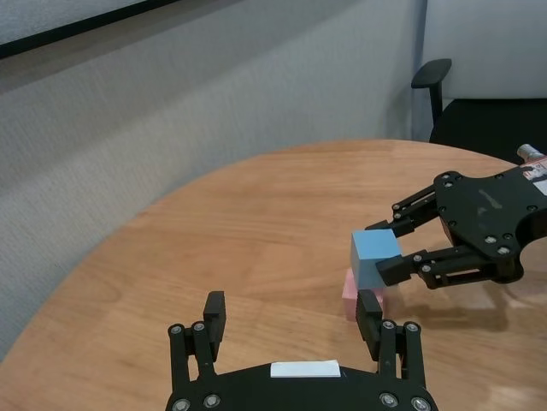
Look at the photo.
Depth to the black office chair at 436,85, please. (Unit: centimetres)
101.8 centimetres
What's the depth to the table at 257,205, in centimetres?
43.9 centimetres
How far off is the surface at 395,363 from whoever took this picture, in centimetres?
12.3 centimetres
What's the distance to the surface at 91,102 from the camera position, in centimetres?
42.1 centimetres
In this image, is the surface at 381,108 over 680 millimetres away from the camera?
yes
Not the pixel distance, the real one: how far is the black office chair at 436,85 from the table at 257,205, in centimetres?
86.7 centimetres
